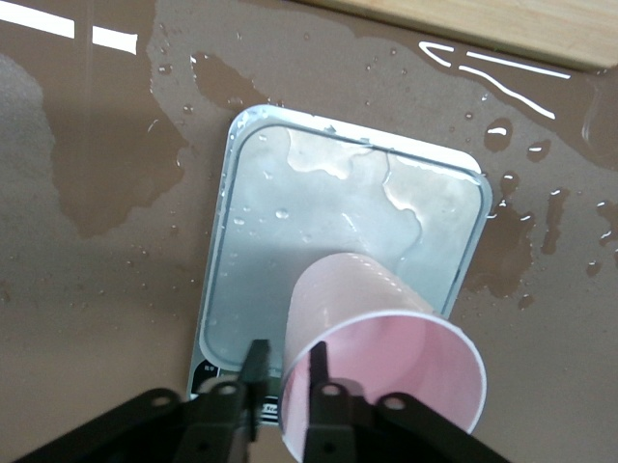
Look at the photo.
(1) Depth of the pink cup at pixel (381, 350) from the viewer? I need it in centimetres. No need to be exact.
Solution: About 21 centimetres.
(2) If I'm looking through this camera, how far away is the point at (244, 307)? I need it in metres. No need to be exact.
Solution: About 0.21 metres.
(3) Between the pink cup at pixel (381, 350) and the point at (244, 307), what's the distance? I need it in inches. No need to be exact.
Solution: About 3 inches.
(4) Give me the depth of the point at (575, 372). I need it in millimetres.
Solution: About 295 millimetres.
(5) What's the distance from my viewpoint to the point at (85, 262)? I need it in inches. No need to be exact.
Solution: About 9 inches.
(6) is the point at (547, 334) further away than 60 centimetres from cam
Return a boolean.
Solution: False
